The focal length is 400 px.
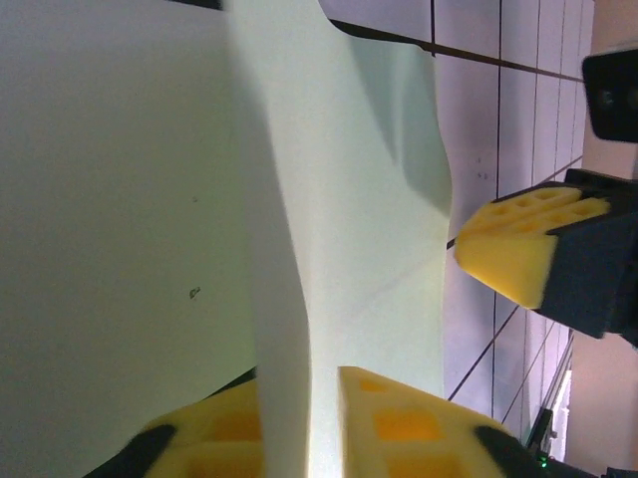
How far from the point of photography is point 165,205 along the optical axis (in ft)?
0.298

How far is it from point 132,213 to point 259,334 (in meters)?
0.052

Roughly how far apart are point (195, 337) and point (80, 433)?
0.031 meters

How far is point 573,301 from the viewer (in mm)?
162

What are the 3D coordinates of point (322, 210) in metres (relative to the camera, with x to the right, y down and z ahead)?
(0.002, -0.010, 0.133)

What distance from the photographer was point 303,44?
119 mm

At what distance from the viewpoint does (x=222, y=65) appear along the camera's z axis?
3.87 inches

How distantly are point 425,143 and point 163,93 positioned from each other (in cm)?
13.0

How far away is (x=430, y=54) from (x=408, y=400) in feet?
0.533

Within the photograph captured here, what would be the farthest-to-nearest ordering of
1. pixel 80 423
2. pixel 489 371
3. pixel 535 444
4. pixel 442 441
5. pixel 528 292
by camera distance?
pixel 535 444
pixel 489 371
pixel 528 292
pixel 80 423
pixel 442 441

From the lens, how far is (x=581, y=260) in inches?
6.14

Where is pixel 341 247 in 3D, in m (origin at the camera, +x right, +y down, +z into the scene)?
(0.009, 0.002, 0.143)

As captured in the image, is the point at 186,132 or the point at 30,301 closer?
the point at 30,301

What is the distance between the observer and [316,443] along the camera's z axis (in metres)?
0.143

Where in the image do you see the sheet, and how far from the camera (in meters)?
[338,199], 0.140 meters

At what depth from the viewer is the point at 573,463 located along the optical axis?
745 millimetres

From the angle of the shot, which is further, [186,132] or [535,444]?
[535,444]

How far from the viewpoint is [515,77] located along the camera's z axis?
28.4cm
